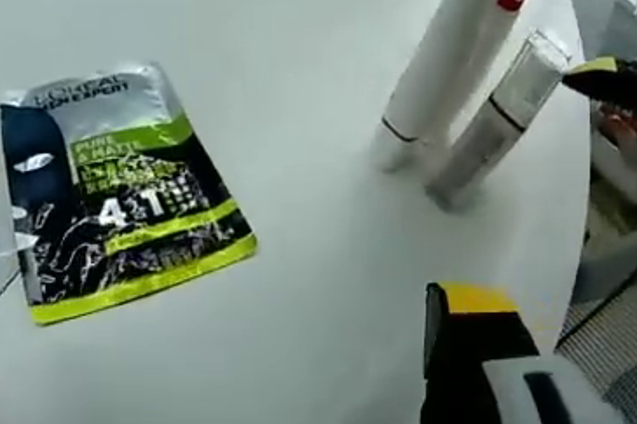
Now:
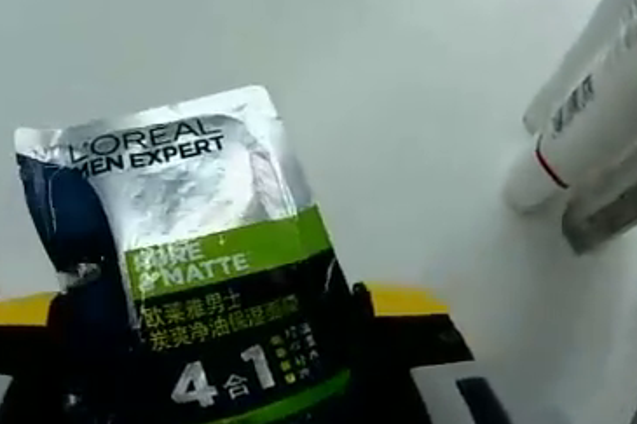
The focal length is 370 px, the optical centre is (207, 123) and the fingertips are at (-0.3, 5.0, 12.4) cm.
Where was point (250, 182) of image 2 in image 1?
[144, 104]
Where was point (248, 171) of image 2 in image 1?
[143, 99]
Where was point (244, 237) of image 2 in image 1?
[140, 132]
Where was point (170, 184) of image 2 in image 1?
[96, 108]
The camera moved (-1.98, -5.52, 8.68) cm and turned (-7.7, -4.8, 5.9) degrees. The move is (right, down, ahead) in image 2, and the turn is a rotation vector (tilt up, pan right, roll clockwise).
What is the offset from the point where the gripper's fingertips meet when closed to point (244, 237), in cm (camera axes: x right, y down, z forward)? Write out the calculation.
In image 1: (140, 132)
Lens distortion: small
Corrected for the turn = (140, 132) rotated by (7.7, 4.8, -5.9) degrees = (170, 88)
Disparity in y = 88 − 237 = -149 px
Pixels from centre = 88 − 123 = -35 px
Depth = (focal length × move down − pixels from centre × move ahead) ÷ disparity = (370 × (-5.52) − (-35) × 8.68) ÷ (-149) = (-2042.4 − (-303.8)) ÷ (-149) = -1738.6 ÷ (-149) = 11.7 cm
Right of the camera = (x − centre x) × depth ÷ focal length = (244 − 207) × 11.7 ÷ 370 = 1.2 cm
Down from the camera = (y − centre y) × depth ÷ focal length = (237 − 123) × 11.7 ÷ 370 = 3.6 cm
From the fingertips = (right, down, depth) − fingertips = (1.2, 3.6, 11.7) − (-0.3, 5.0, 12.4) = (1.5, -1.4, -0.7) cm
Between the fingers? maybe
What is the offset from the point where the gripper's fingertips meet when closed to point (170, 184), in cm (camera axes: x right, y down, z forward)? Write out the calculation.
In image 1: (96, 108)
Lens distortion: small
Corrected for the turn = (96, 108) rotated by (7.7, 4.8, -5.9) degrees = (124, 68)
Disparity in y = 68 − 184 = -116 px
Pixels from centre = 68 − 123 = -55 px
Depth = (focal length × move down − pixels from centre × move ahead) ÷ disparity = (370 × (-5.52) − (-55) × 8.68) ÷ (-116) = (-2042.4 − (-477.4)) ÷ (-116) = -1565 ÷ (-116) = 13.5 cm
Right of the camera = (x − centre x) × depth ÷ focal length = (170 − 207) × 13.5 ÷ 370 = -1.4 cm
Down from the camera = (y − centre y) × depth ÷ focal length = (184 − 123) × 13.5 ÷ 370 = 2.2 cm
From the fingertips = (right, down, depth) − fingertips = (-1.4, 2.2, 13.5) − (-0.3, 5.0, 12.4) = (-1.1, -2.8, 1.1) cm
Between the fingers? no
